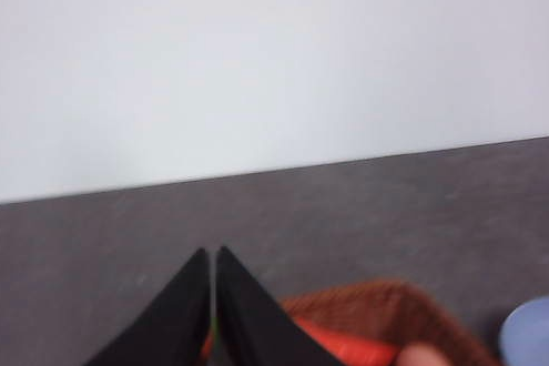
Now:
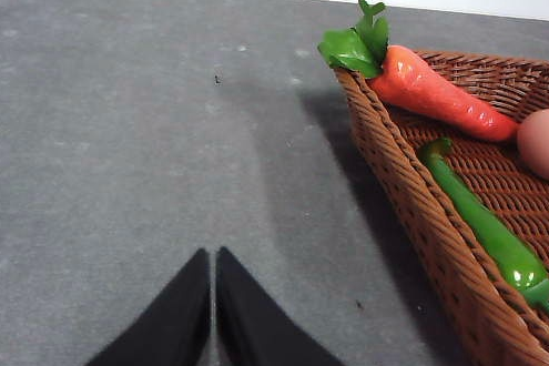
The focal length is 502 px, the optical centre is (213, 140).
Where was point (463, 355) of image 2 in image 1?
out of view
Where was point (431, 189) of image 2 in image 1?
out of view
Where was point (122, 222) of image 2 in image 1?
out of view
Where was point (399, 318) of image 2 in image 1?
out of view
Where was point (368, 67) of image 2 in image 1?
hidden
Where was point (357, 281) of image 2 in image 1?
out of view
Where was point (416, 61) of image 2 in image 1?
hidden
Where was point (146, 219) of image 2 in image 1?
out of view
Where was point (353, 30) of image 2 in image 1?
hidden
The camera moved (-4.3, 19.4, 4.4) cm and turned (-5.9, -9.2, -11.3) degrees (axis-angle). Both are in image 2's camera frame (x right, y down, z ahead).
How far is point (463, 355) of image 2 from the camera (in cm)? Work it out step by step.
Same point in image 1: out of view, so can't triangulate
Estimated depth ≈ 24.9 cm
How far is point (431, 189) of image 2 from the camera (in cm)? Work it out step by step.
Same point in image 1: out of view, so can't triangulate
Estimated depth ≈ 25.3 cm
